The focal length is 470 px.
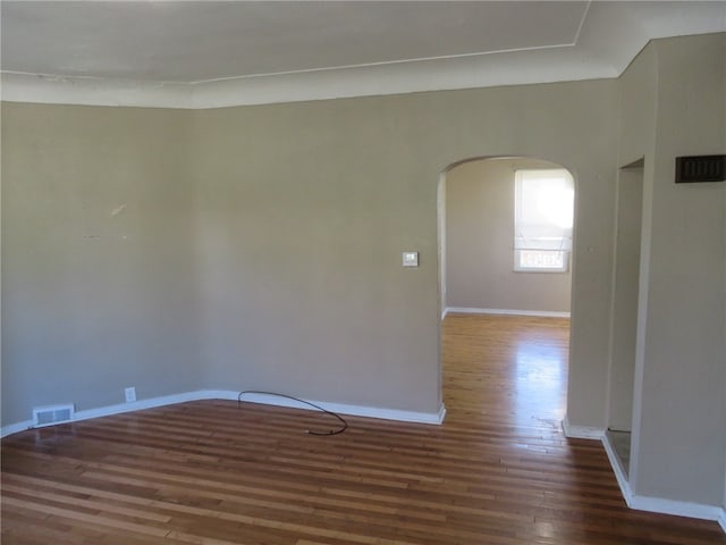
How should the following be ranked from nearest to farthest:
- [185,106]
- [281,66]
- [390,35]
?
[390,35] → [281,66] → [185,106]

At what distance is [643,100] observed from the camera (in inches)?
97.3

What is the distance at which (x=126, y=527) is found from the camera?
7.98 feet

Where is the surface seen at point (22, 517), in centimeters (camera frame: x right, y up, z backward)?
(-185, -133, -253)

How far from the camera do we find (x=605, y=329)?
3.11 m

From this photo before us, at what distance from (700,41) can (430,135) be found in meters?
1.57

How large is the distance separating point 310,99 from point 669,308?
2.71m

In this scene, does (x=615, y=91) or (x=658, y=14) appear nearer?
(x=658, y=14)

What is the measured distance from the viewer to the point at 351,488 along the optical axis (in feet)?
8.95

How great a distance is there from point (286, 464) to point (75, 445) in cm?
158

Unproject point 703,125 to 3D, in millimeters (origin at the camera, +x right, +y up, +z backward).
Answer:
(1614, 696, -2205)

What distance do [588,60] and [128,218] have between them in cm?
347

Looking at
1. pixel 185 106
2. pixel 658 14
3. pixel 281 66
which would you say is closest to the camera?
pixel 658 14

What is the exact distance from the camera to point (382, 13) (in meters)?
2.30

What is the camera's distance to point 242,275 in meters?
3.87

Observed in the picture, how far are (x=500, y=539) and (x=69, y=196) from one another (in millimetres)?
3686

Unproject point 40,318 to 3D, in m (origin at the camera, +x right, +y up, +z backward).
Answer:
(-2.47, -0.35, -3.56)

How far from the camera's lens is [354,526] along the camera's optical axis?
7.85ft

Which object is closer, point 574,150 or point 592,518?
point 592,518

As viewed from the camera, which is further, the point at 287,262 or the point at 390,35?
the point at 287,262

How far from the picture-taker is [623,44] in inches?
100

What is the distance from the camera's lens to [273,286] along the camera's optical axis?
3807mm

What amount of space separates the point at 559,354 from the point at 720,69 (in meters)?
3.57
